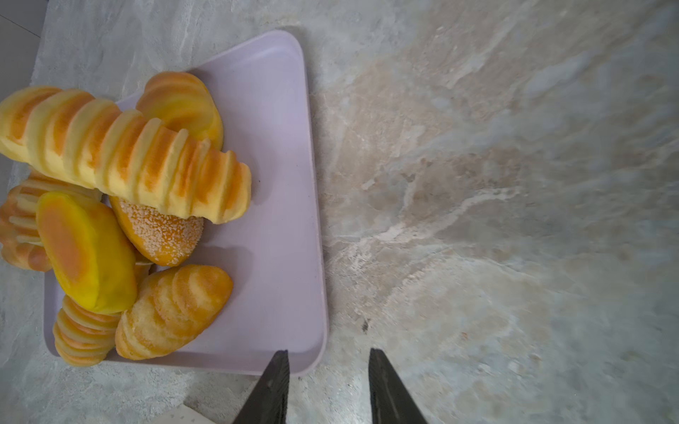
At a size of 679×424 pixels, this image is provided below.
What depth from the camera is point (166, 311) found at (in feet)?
0.641

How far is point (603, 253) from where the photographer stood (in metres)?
0.136

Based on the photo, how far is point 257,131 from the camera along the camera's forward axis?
0.225 meters

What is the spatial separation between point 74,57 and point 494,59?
1.695ft

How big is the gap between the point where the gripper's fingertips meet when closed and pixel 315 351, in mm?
102

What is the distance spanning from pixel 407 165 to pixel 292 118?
10.9 centimetres

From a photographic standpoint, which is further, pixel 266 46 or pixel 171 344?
pixel 266 46

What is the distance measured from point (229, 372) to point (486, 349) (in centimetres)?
19.7

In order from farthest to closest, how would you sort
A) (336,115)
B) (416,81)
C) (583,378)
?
(336,115)
(416,81)
(583,378)

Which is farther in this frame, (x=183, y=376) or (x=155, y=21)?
(x=155, y=21)

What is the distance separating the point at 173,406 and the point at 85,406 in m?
0.149

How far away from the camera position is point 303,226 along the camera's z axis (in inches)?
7.91

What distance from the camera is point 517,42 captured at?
15.8 centimetres

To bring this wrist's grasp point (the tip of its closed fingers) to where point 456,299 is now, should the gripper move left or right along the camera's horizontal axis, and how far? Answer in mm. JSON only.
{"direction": "right", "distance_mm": 88}

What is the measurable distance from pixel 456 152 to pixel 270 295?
7.03 inches

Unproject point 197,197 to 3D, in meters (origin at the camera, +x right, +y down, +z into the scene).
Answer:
(-0.096, -0.022, 0.177)

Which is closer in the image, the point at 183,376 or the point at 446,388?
the point at 446,388

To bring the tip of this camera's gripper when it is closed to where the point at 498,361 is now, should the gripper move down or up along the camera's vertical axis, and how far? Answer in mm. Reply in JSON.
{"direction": "down", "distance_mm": 27}

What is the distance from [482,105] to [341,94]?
10.4 centimetres

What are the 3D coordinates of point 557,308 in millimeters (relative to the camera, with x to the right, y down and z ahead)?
(137, 44, 141)

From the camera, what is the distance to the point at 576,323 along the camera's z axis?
0.138 m

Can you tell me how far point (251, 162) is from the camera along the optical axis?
0.741 feet

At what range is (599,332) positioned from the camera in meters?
0.135

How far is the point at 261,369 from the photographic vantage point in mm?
205

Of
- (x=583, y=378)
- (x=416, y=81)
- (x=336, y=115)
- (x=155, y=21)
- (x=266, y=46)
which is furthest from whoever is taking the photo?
(x=155, y=21)

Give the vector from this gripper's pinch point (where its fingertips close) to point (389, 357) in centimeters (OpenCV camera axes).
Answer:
(4.6, 3.6, 7.8)

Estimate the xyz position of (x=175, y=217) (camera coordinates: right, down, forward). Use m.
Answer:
(-0.125, -0.009, 0.198)
